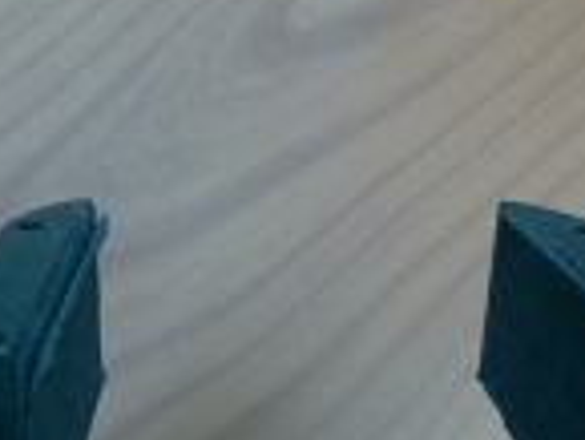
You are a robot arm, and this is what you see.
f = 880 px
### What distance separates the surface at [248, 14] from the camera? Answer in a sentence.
The camera sees the surface at [248, 14] at a depth of 0.182 m.

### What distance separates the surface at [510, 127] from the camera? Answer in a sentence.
The camera sees the surface at [510, 127] at a depth of 0.183 m.

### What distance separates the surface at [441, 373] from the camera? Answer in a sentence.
The camera sees the surface at [441, 373] at a depth of 0.162 m.

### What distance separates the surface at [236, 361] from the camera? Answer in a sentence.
The camera sees the surface at [236, 361] at a depth of 0.156 m.

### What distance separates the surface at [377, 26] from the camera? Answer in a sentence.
The camera sees the surface at [377, 26] at a depth of 0.186 m.

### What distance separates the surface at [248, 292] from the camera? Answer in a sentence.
The camera sees the surface at [248, 292] at a depth of 0.161 m.

